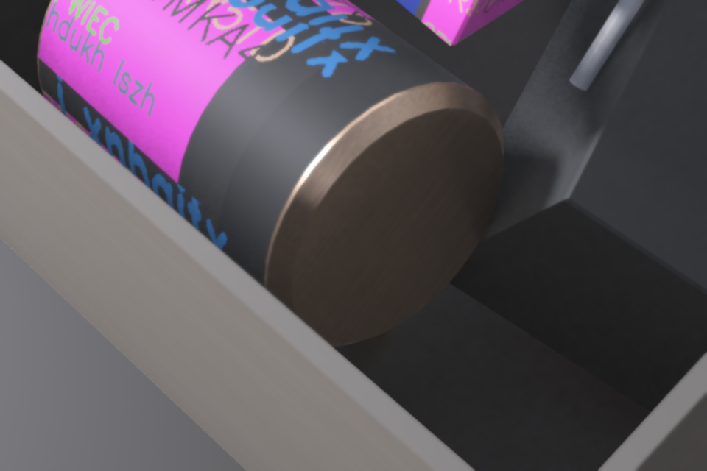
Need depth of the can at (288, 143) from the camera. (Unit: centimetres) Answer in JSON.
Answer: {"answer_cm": 34}
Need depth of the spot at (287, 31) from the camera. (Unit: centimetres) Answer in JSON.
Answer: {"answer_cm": 36}
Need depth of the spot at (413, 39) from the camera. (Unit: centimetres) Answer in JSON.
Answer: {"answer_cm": 56}
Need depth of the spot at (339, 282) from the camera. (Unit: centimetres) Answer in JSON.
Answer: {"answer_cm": 36}
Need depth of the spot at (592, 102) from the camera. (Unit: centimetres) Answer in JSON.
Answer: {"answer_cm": 37}
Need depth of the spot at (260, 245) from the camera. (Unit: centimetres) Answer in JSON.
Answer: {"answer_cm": 35}
